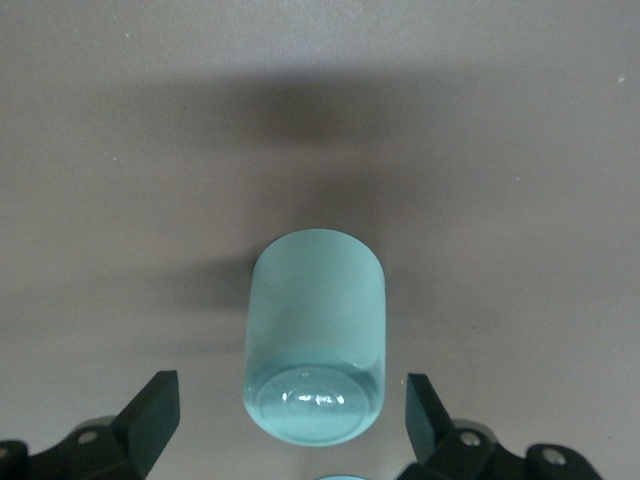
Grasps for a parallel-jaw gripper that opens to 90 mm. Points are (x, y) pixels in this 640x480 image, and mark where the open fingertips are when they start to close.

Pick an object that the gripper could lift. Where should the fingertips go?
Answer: [[225, 337], [406, 342]]

